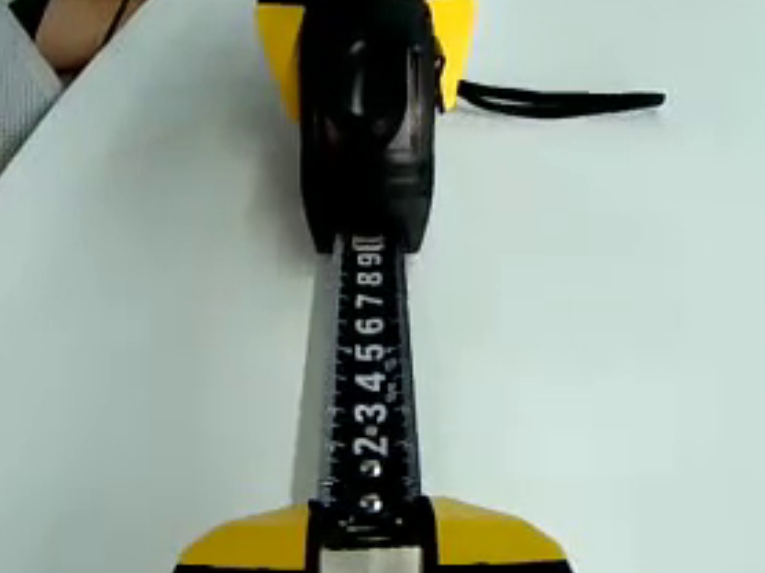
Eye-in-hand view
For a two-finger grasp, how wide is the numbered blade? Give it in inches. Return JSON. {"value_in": 0.8}
